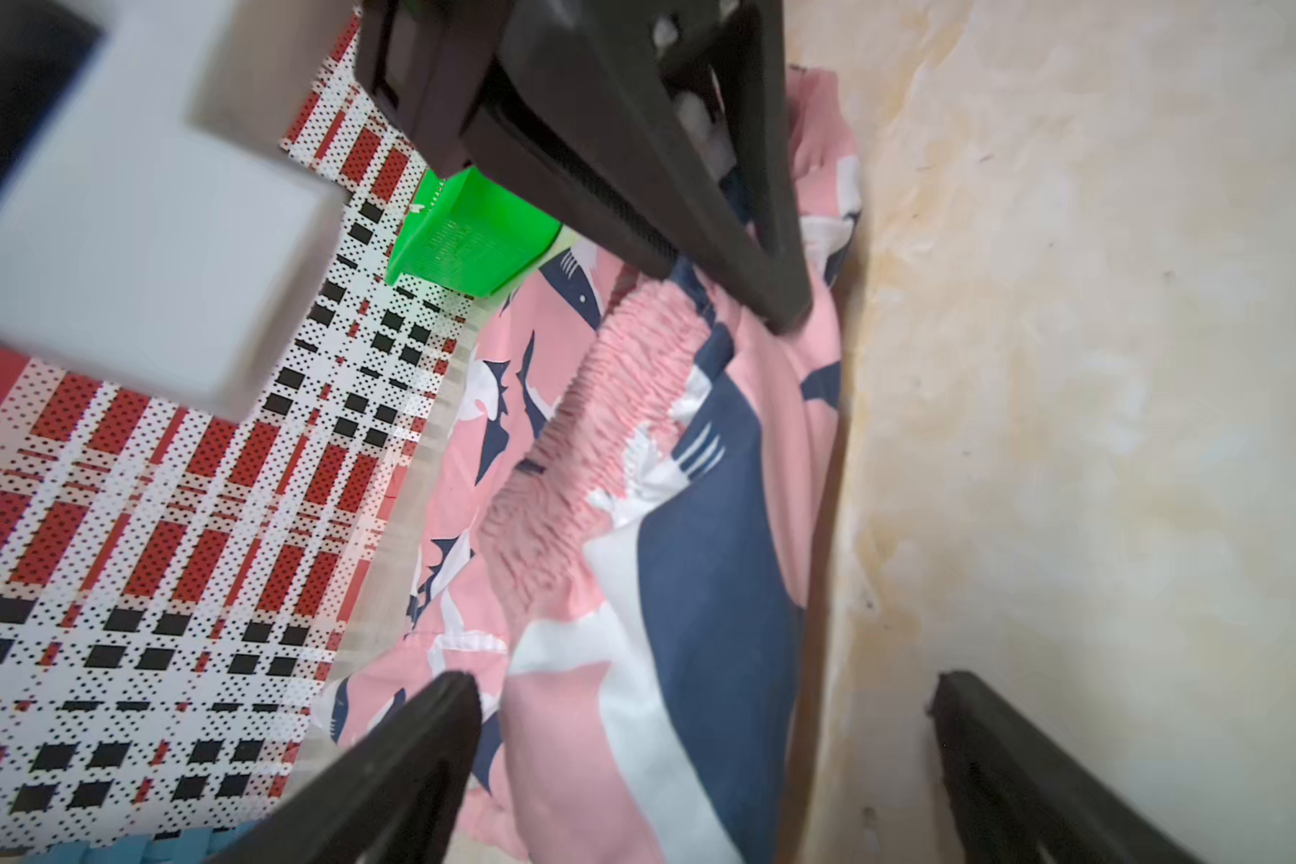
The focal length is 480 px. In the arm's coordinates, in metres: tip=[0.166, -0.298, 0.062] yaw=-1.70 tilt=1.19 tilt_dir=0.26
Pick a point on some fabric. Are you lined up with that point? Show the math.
Fabric: at (616, 559)
Going straight down, the gripper lands at: (697, 700)
Offset right in the picture ≈ -0.001 m
Offset up in the picture ≈ 0.021 m
Picture right, in the arm's axes = (cos(yaw), sin(yaw)) = (cos(-1.70), sin(-1.70)) = (-0.129, -0.992)
Picture up, in the arm's axes = (-sin(yaw), cos(yaw)) = (0.992, -0.129)
Move = offset right * picture right + offset up * picture up = -0.001 * (-0.129, -0.992) + 0.021 * (0.992, -0.129) = (0.021, -0.002) m
Target = tip + move = (0.166, -0.298) + (0.021, -0.002) = (0.187, -0.300) m
Distance to move = sqrt(0.021^2 + (-0.002)^2) = 0.021 m
Lined up (within 0.02 m)? 0.021 >= 0.02, so no
